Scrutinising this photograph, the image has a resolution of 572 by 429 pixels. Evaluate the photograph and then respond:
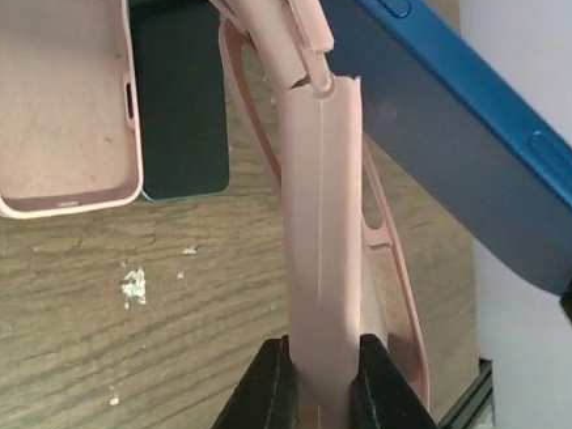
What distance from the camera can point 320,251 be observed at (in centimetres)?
7.5

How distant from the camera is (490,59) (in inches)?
31.13

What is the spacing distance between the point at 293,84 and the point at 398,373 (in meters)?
0.045

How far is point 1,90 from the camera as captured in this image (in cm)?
22.5

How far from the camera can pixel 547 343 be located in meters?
0.780

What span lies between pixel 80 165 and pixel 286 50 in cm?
20.8

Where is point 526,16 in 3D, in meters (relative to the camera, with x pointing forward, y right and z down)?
(0.752, 0.374, -0.307)

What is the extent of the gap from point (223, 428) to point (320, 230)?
29 millimetres

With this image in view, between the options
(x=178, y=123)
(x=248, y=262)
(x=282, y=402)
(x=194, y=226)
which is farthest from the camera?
(x=248, y=262)

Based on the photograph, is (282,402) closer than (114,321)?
Yes

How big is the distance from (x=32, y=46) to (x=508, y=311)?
778 millimetres

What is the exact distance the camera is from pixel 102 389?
0.270 m

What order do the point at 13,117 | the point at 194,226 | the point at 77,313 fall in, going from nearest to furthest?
the point at 13,117 → the point at 77,313 → the point at 194,226

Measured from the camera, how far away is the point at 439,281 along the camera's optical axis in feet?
2.153

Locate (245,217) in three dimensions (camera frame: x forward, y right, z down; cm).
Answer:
(35.8, -2.8, 0.2)

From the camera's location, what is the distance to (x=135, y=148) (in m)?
0.277

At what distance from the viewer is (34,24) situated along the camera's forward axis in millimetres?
237

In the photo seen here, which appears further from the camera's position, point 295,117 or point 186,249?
point 186,249

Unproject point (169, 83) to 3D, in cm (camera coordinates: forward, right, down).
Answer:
(29.5, -6.7, -7.6)

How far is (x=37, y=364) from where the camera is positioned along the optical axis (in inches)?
9.57

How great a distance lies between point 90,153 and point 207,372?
0.503ft

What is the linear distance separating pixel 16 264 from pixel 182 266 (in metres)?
0.097

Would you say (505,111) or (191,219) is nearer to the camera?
(505,111)
